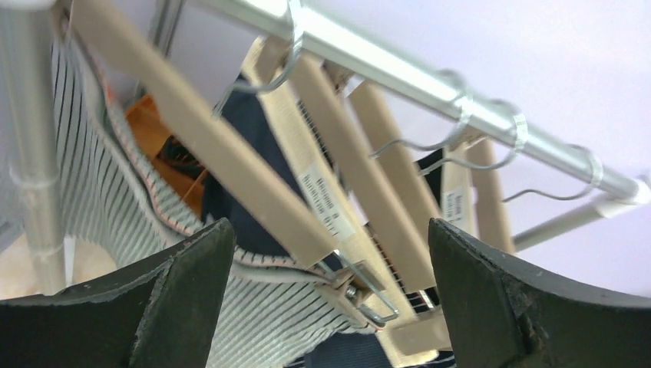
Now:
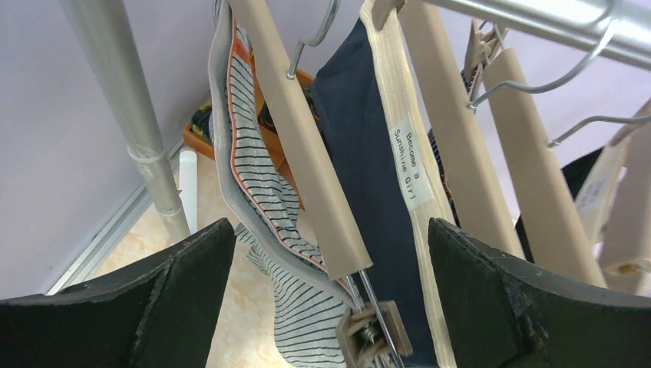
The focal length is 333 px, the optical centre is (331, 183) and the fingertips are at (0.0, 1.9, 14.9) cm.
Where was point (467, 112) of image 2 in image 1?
[370, 162]
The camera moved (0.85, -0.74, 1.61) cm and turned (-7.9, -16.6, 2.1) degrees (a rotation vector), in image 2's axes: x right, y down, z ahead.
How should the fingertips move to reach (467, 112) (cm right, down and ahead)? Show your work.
Match in image 1: (370, 162)
Lens distortion: small
Corrected for the turn = (370, 162) rotated by (7.9, 16.6, -2.1) degrees = (474, 108)
Parallax in x = 474 - 467 = 7 px, too small to triangulate
Estimated depth ~ 18.4 cm
Right of the camera = (x - centre x) * depth / focal length = (467 - 331) * 18.4 / 333 = 7.5 cm
Down from the camera = (y - centre y) * depth / focal length = (112 - 183) * 18.4 / 333 = -3.9 cm
From the fingertips = (right, down, depth) - fingertips = (7.5, -3.9, 18.4) - (0.0, 1.9, 14.9) = (7.5, -5.8, 3.5) cm
Between the fingers? no
